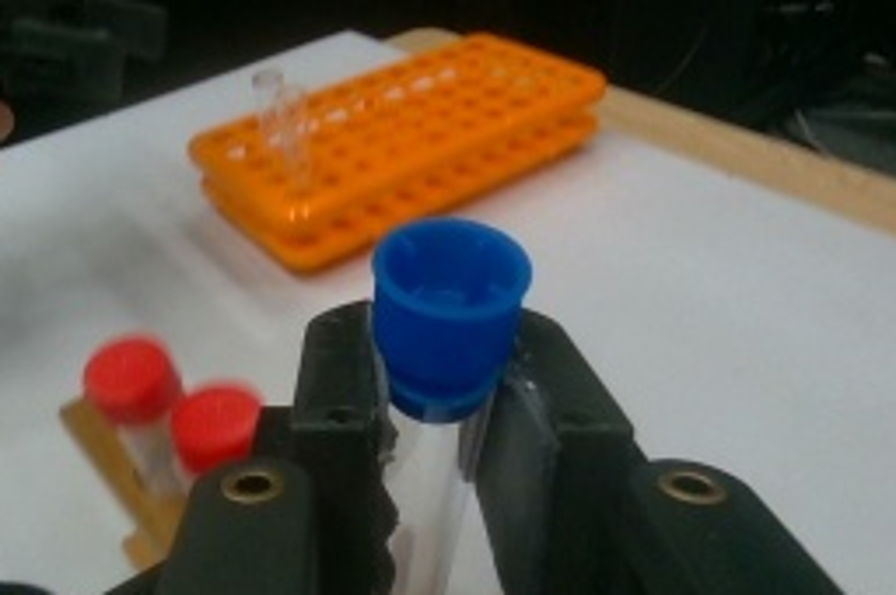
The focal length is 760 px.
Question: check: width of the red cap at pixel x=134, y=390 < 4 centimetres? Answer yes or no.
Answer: yes

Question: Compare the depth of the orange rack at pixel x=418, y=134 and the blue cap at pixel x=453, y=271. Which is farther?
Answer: orange rack

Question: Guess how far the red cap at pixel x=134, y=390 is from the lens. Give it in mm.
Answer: 170

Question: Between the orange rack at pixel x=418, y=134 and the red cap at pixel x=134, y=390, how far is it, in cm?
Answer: 30.9

